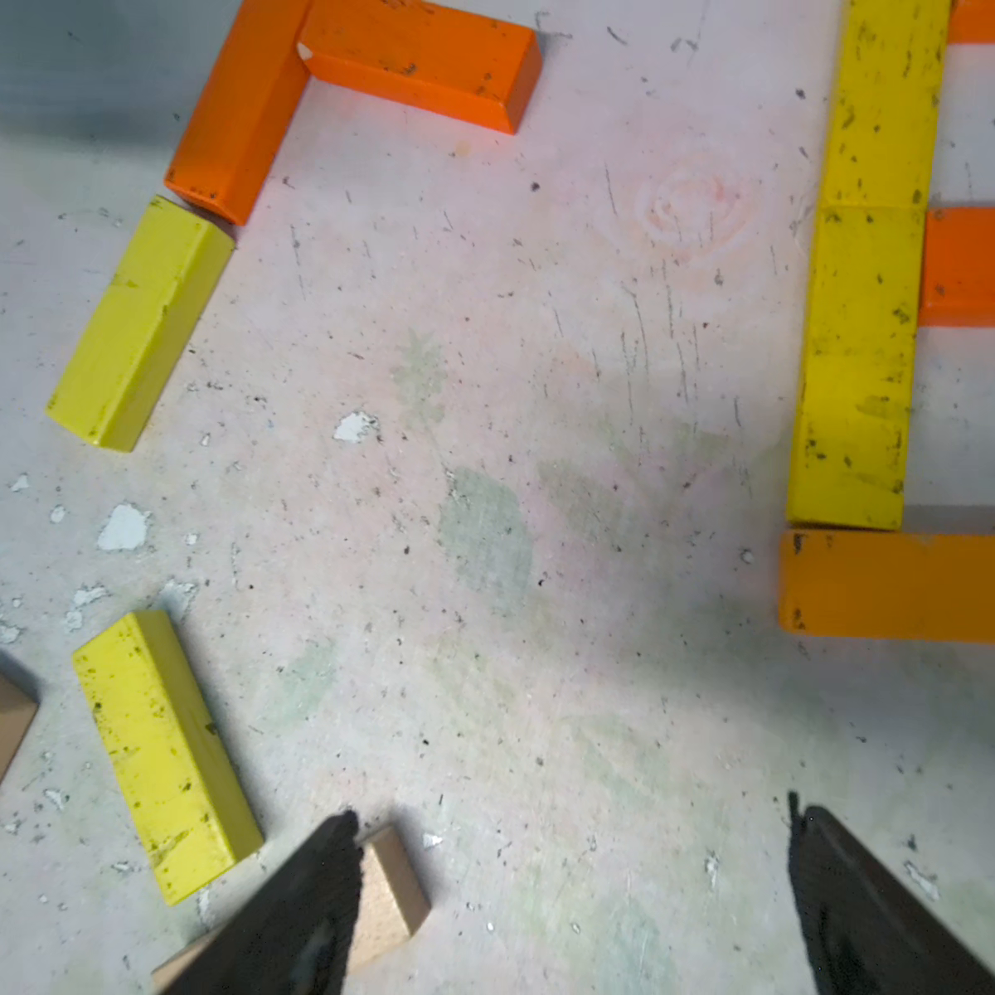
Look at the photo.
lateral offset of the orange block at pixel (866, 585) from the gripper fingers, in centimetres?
8.6 centimetres right, approximately.
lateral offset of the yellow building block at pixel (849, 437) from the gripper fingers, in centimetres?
8.3 centimetres right, approximately.
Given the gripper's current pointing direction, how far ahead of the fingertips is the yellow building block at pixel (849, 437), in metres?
0.094 metres more.
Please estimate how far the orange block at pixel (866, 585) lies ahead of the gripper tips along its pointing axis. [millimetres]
About 72 millimetres, forward only.
